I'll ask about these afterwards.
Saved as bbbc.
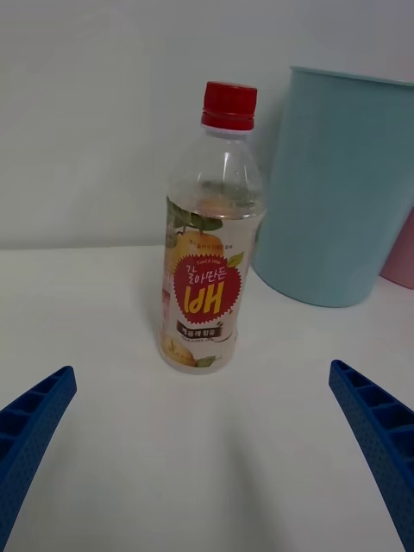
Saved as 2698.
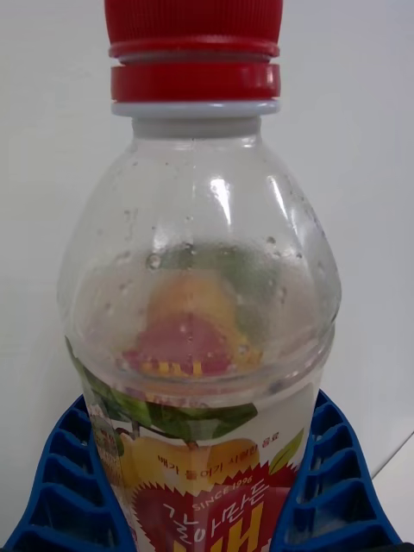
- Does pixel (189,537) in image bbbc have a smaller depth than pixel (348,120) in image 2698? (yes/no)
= yes
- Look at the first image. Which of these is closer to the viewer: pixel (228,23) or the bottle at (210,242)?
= bottle at (210,242)
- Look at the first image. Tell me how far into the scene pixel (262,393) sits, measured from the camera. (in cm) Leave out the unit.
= 27.0
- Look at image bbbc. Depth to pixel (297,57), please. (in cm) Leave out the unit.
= 37.5
